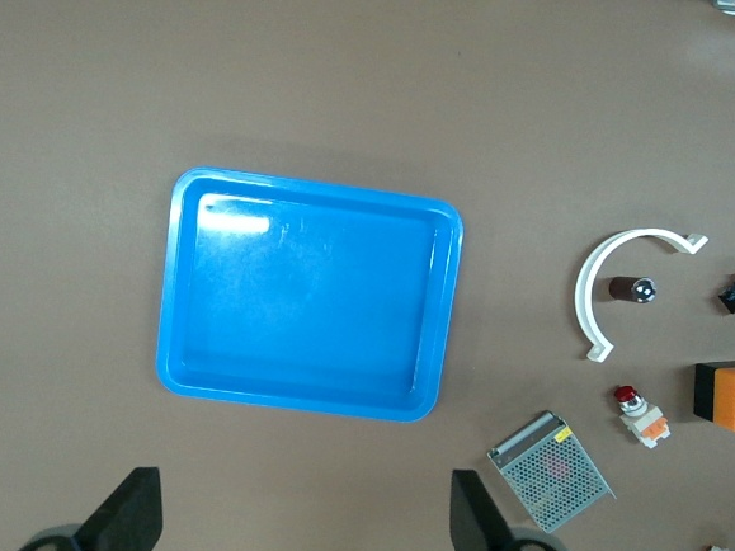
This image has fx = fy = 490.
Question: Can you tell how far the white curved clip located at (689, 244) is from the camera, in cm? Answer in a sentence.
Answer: The white curved clip located at (689, 244) lies at roughly 58.5 cm from the camera.

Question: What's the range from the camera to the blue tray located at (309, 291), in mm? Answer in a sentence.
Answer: The depth of the blue tray located at (309, 291) is 595 mm.

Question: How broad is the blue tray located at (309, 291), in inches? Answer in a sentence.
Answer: The span of the blue tray located at (309, 291) from edge to edge is 13.1 in.

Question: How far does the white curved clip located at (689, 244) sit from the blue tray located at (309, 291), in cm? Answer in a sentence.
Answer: distance from the blue tray located at (309, 291) to the white curved clip located at (689, 244) is roughly 46.1 cm

